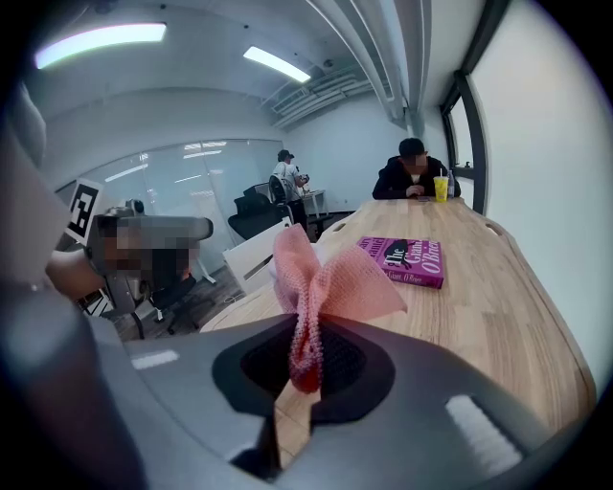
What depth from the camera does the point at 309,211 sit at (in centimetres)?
387.5

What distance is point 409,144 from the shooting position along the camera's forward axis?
697 mm

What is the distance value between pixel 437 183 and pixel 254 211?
1344mm

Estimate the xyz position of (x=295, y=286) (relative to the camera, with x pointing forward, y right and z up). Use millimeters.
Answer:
(107, -10, -34)

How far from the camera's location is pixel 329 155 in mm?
3161

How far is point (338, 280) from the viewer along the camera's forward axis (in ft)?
0.358

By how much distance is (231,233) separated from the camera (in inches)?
103.62

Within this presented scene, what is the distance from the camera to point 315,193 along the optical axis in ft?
11.074

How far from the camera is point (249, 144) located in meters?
2.743

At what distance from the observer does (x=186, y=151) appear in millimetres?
1788

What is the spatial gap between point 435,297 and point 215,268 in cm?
295.5

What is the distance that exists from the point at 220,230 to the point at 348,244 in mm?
2639

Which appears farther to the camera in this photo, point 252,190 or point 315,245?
point 252,190

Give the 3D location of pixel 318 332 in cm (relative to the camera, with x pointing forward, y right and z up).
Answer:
(8.8, 0.7, -6.1)

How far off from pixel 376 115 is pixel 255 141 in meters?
2.711

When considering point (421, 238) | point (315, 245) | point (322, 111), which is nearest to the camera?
point (421, 238)

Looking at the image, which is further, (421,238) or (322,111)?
(322,111)

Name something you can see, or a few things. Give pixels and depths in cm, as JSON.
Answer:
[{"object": "cloth", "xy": [326, 278], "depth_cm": 10.7}]
